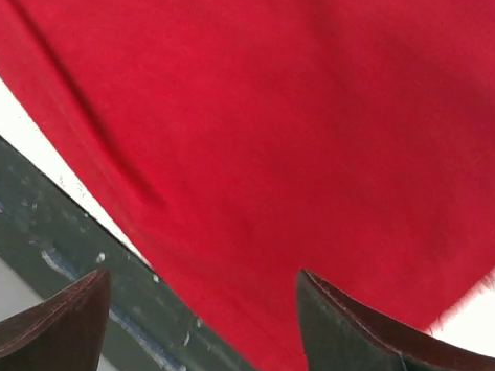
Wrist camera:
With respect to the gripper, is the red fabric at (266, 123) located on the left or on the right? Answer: My answer: right.
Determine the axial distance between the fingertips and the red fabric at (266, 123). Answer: Roughly 10.4 cm.
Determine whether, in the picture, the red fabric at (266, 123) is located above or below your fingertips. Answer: The red fabric at (266, 123) appears above the fingertips in the picture.
